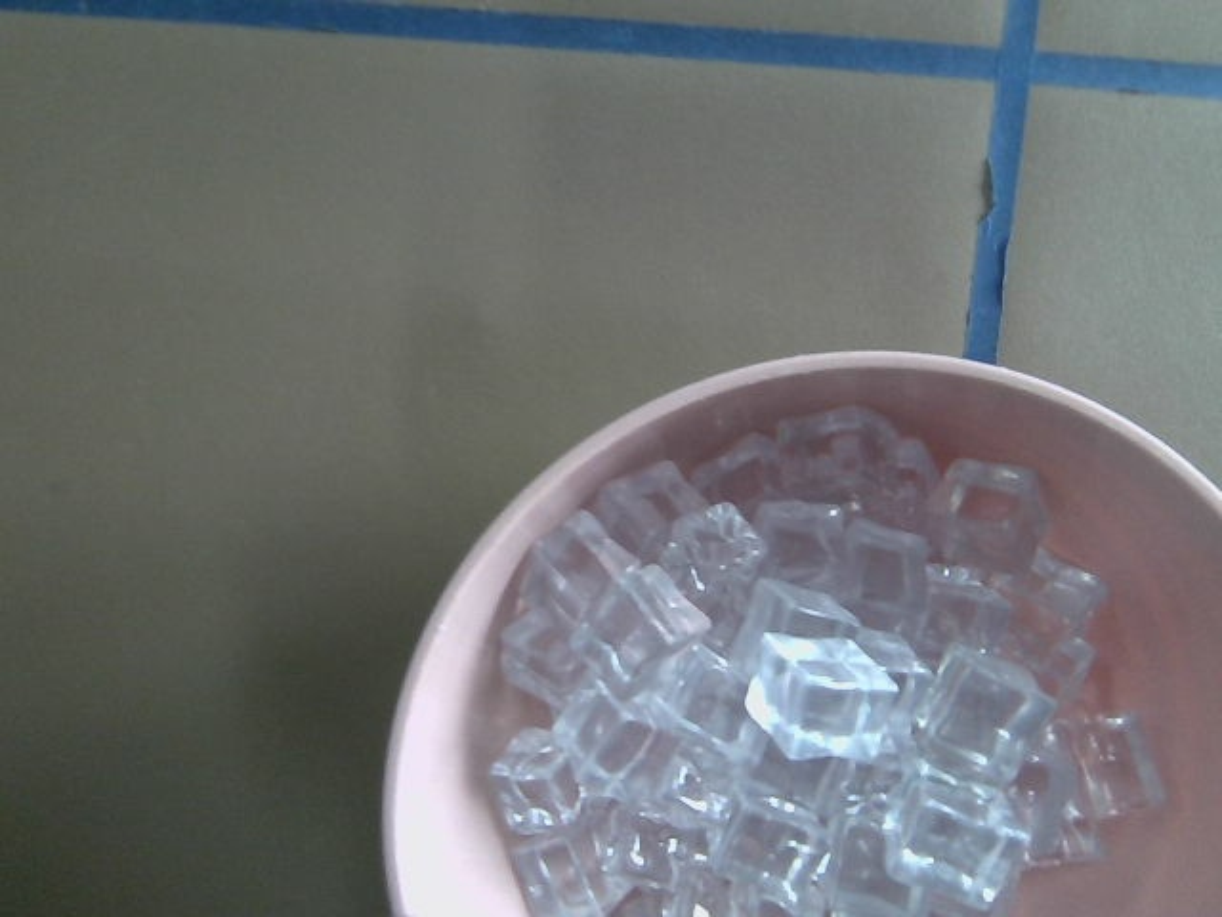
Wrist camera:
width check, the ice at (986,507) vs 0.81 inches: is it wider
Yes
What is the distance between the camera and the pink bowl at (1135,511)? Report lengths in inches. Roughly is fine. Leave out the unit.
8
